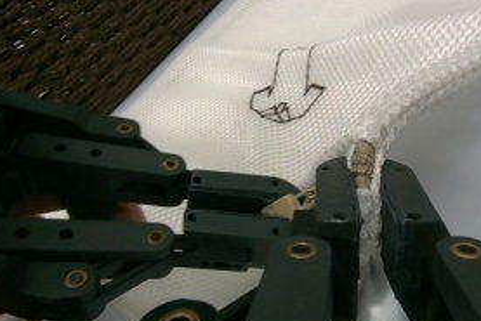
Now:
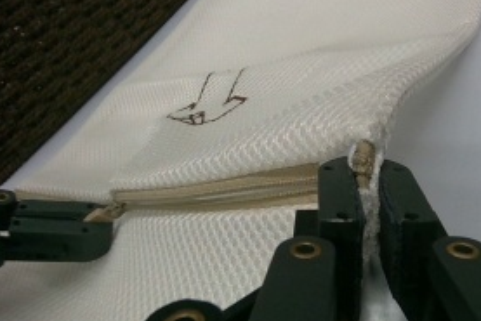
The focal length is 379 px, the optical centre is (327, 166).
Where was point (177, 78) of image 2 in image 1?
[250, 45]
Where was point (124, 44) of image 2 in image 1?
[195, 7]
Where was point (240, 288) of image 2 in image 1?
hidden
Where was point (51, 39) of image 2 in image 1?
[130, 0]
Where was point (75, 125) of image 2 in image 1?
[149, 87]
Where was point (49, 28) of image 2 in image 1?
out of view
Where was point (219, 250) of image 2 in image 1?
hidden
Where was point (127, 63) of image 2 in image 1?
[197, 27]
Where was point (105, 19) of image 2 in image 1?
out of view
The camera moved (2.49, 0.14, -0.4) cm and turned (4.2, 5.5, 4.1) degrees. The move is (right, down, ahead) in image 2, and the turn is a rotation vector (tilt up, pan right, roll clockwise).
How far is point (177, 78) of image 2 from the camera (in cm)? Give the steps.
In image 1: (250, 45)
Lens distortion: small
Corrected for the turn = (250, 45) rotated by (-4.2, -5.5, -4.1) degrees = (206, 79)
Parallax in x = 206 - 177 = 29 px
Pixels from centre = 206 - 327 = -121 px
Depth = (focal length * move right - pixels from centre * move ahead) / parallax = (379 * 2.49 - (-121) * (-0.4)) / 29 = (943.71 - 48.4) / 29 = 895.31 / 29 = 30.9 cm
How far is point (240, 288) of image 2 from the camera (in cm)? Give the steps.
In image 1: hidden, so can't triangulate
Estimated depth: about 13.7 cm
